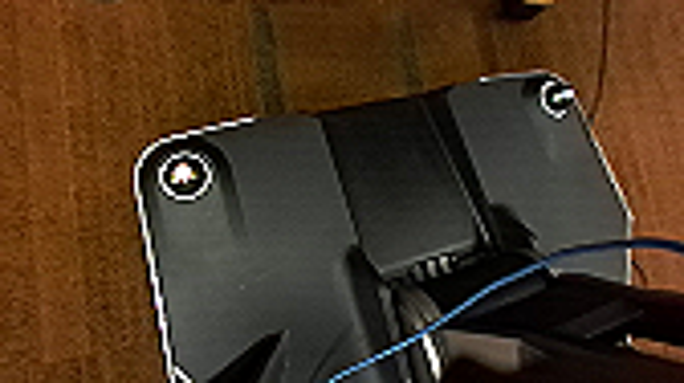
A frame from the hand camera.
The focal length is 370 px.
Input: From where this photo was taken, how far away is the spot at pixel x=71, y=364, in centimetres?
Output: 59.3cm
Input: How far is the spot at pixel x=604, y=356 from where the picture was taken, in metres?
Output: 0.220m
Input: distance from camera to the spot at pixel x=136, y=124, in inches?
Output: 26.2in
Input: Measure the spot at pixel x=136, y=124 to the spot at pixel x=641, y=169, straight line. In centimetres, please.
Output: 124.7cm
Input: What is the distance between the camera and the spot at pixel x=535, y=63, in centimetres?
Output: 95.3cm
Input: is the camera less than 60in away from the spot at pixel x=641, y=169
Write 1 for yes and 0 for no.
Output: 1
